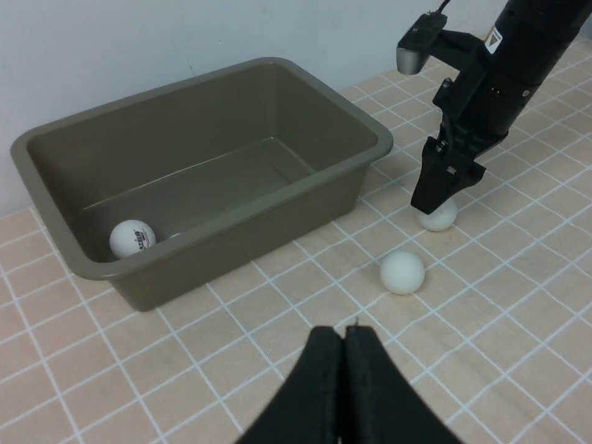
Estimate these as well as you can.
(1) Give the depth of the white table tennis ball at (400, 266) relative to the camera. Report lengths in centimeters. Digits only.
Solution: 49.4
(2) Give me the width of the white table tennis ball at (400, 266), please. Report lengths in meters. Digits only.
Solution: 0.040
